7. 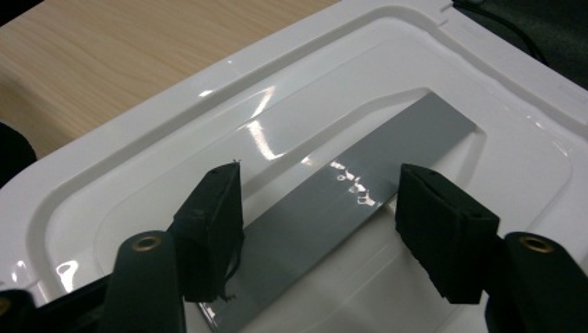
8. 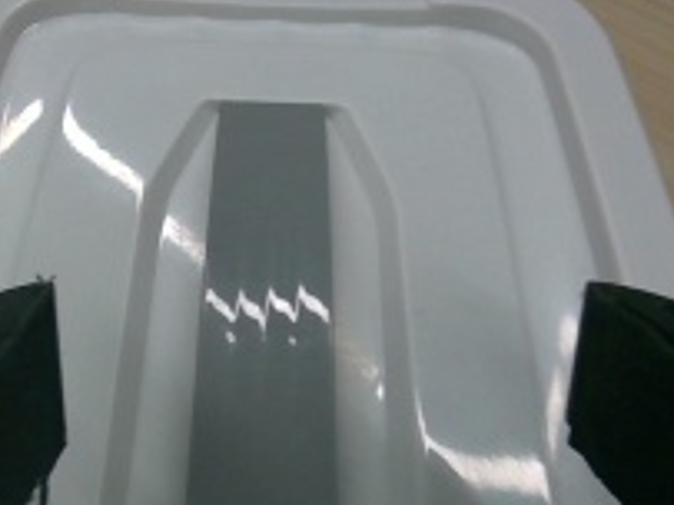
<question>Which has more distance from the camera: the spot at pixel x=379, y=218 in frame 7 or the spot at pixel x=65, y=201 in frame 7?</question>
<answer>spot at pixel x=65, y=201 in frame 7</answer>
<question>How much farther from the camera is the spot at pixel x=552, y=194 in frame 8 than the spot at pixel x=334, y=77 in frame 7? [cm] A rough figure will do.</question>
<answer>13</answer>
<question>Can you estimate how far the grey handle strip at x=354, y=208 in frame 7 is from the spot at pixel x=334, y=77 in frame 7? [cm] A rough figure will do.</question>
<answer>9</answer>
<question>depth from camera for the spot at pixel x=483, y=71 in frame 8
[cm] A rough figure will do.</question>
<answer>34</answer>
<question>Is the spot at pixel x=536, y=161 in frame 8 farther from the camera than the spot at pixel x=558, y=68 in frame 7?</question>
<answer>no</answer>
